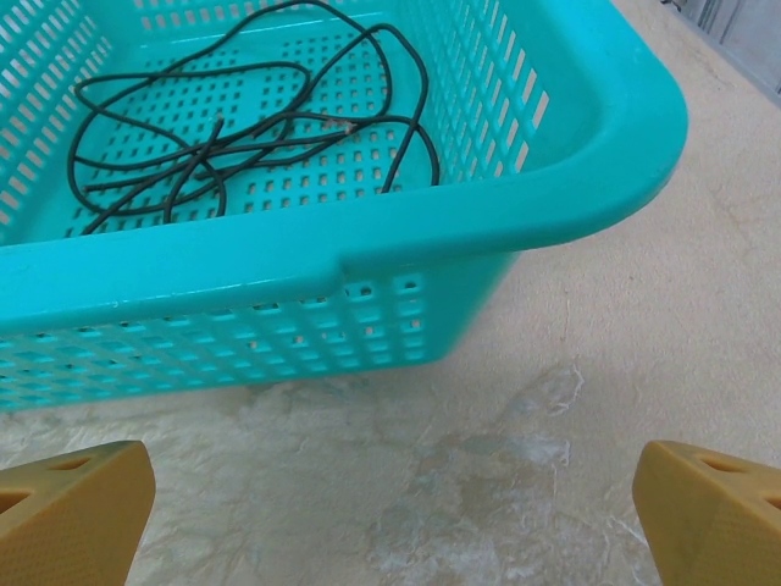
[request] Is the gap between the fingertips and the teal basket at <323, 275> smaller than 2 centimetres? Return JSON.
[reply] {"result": false}
